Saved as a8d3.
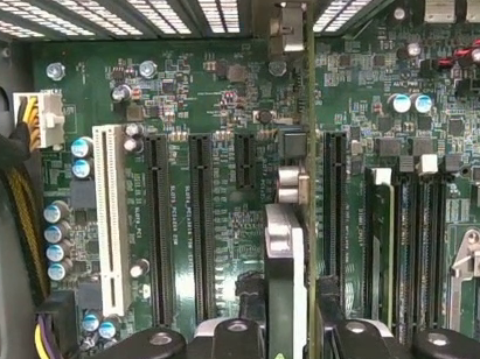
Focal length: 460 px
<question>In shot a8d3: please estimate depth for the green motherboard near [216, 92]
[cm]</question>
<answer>21.0</answer>
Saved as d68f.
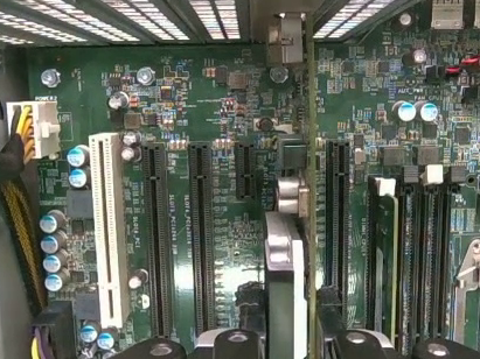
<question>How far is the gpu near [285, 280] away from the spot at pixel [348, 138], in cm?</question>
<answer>9.3</answer>
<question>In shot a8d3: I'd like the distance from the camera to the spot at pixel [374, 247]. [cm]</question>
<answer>21.1</answer>
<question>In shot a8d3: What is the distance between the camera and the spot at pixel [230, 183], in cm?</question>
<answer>21.6</answer>
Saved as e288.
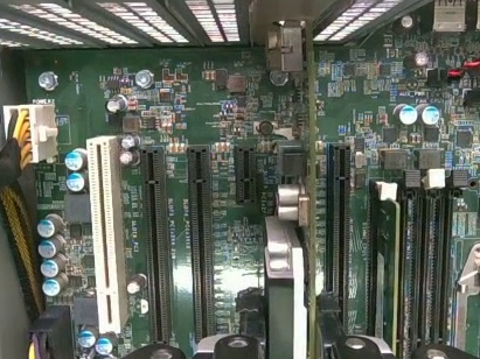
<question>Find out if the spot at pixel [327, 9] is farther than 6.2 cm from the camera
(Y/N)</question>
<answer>Y</answer>
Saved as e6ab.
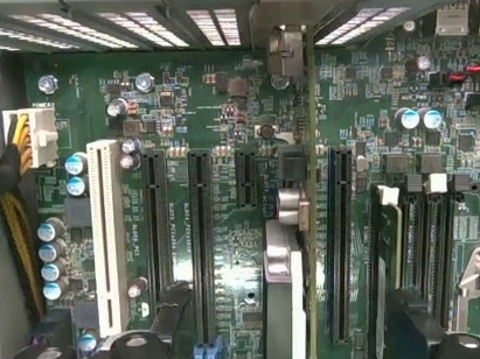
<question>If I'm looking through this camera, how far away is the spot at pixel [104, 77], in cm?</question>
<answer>20.0</answer>
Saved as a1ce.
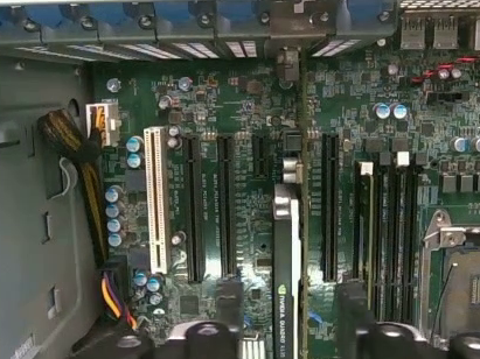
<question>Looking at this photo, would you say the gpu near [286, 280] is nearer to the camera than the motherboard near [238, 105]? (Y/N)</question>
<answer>Y</answer>
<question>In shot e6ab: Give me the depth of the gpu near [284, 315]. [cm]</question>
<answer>13.7</answer>
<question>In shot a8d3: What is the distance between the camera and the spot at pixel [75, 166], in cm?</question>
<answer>20.9</answer>
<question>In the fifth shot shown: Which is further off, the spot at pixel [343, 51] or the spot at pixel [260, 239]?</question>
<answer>spot at pixel [260, 239]</answer>
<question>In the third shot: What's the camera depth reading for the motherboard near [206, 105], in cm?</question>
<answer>20.3</answer>
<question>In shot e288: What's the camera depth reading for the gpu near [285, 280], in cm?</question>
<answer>13.5</answer>
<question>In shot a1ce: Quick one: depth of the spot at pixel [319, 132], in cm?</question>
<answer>27.0</answer>
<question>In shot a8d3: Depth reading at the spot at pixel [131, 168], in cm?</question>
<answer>21.6</answer>
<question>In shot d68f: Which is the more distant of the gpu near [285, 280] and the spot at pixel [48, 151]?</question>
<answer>spot at pixel [48, 151]</answer>
